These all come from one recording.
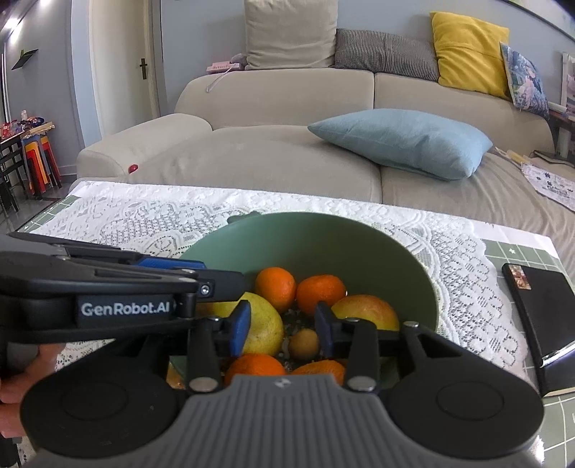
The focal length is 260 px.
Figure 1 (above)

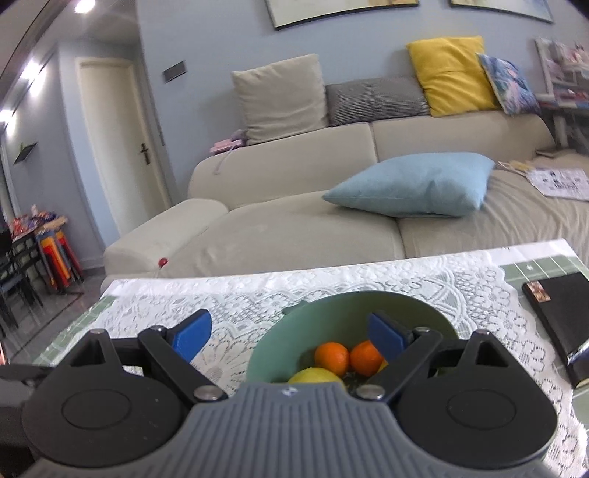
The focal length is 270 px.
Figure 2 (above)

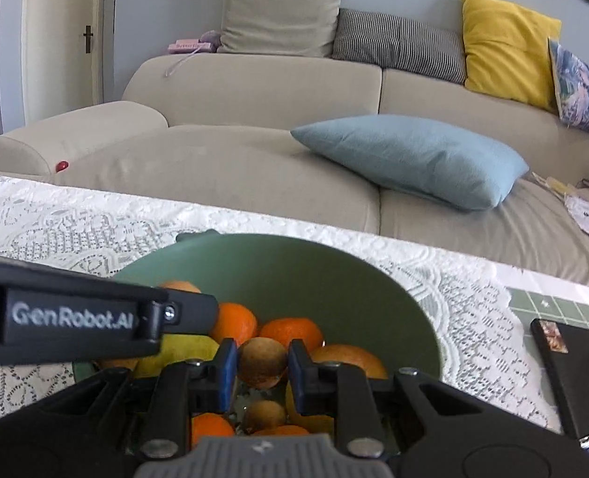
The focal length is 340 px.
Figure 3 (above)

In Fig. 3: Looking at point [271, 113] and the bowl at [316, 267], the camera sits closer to the bowl at [316, 267].
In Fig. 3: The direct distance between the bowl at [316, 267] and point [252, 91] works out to 104.8 cm.
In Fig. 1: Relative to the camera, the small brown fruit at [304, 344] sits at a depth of 19.4 cm.
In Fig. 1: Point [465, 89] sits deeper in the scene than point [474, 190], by 34.0 cm.
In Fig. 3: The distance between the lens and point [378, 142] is 63.7 cm.
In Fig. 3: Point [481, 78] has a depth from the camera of 100.4 cm.
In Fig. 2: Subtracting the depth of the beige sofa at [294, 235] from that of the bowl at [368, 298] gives -42.8 cm.
